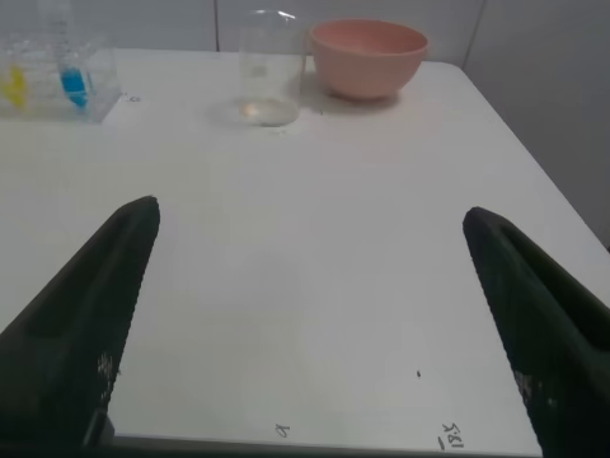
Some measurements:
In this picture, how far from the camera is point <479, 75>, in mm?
695 millimeters
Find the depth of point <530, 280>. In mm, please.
93 millimeters
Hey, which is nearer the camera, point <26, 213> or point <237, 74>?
point <26, 213>
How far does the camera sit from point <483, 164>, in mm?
442 millimeters
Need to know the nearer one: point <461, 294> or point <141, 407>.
point <141, 407>
